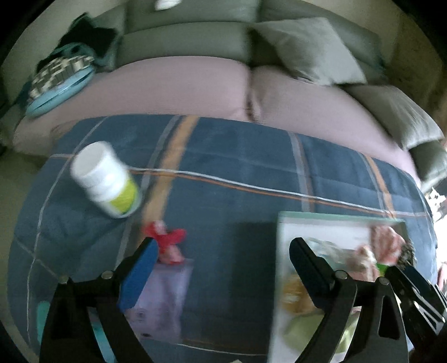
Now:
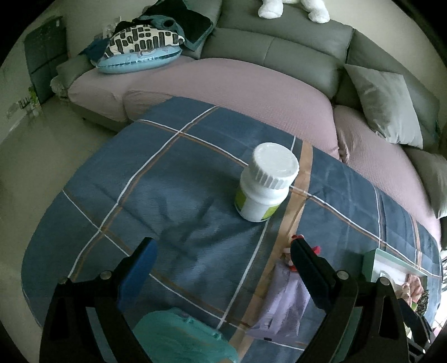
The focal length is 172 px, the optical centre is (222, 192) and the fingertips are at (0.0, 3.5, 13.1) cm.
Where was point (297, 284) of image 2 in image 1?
[163, 277]
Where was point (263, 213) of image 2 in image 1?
[114, 208]
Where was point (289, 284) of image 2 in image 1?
[154, 277]
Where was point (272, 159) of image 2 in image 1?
[85, 160]
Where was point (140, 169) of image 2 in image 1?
[46, 201]
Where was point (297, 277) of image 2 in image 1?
[161, 269]
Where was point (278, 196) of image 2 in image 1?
[106, 190]
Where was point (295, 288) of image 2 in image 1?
[161, 281]
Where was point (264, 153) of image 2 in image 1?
[79, 158]
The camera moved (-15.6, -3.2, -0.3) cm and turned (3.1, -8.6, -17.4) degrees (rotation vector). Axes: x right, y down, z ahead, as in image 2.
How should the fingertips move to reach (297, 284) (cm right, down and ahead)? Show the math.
Same point in image 1: (163, 277)
Lens distortion: too large to triangulate
Depth: about 17.0 cm
Right of the camera: about 9.0 cm
Down from the camera: about 11.1 cm
Offset = (right, down, depth) - fingertips = (9.0, 11.1, 17.0) - (0.0, 3.5, 13.1) = (9.0, 7.6, 3.9) cm
Between the fingers? no
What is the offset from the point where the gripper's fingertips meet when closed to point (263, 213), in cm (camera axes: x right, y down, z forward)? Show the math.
Same point in image 1: (114, 208)
Lens distortion: too large to triangulate
Depth: about 19.9 cm
Right of the camera: about 4.9 cm
Down from the camera: about 2.5 cm
Offset = (right, down, depth) - fingertips = (4.9, 2.5, 19.9) - (0.0, 3.5, 13.1) = (4.9, -1.0, 6.8) cm
Between the fingers? no
